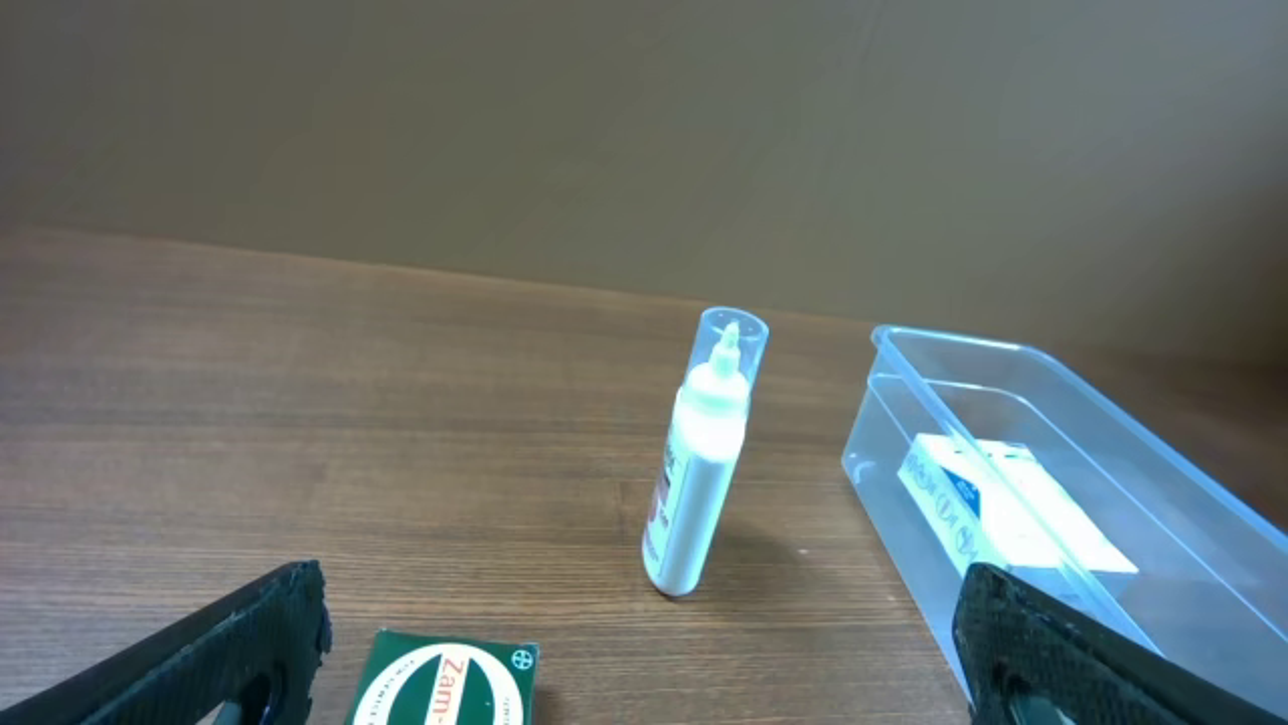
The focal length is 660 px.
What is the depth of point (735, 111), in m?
0.546
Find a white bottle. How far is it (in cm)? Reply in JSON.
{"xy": [713, 399], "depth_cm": 27.5}
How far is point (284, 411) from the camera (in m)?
0.376
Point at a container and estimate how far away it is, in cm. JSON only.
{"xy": [991, 419], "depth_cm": 42.2}
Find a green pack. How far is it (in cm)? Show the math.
Position in the image: (439, 681)
Endpoints: (363, 677), (531, 693)
Apparent size = sqrt((531 - 363)^2 + (693 - 677)^2) = 169 px
True size: about 5.9 cm
Depth = focal length * true size / apparent size = 660 * 5.9 / 169 = 23.0 cm
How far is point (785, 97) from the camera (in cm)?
54.6
